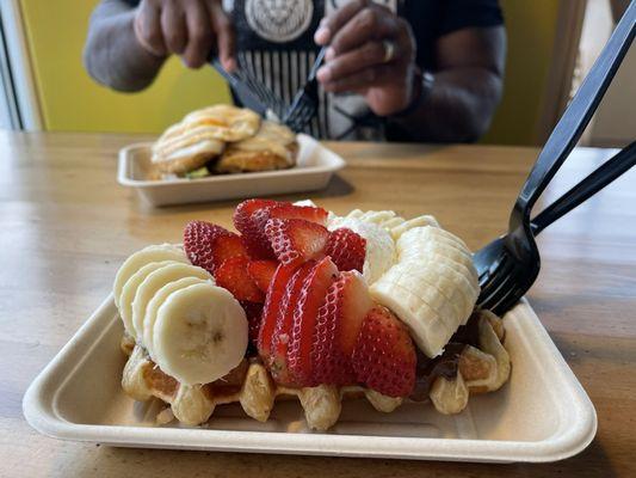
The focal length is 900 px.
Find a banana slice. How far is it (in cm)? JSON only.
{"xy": [199, 334], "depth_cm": 32.0}
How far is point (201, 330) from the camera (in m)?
0.32
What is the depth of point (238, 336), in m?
0.33
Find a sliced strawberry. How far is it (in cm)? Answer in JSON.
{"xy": [308, 320], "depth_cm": 31.7}
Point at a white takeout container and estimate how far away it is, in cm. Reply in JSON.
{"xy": [362, 430], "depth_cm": 33.5}
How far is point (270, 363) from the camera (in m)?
0.33
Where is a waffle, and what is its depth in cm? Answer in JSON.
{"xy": [312, 400], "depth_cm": 32.8}
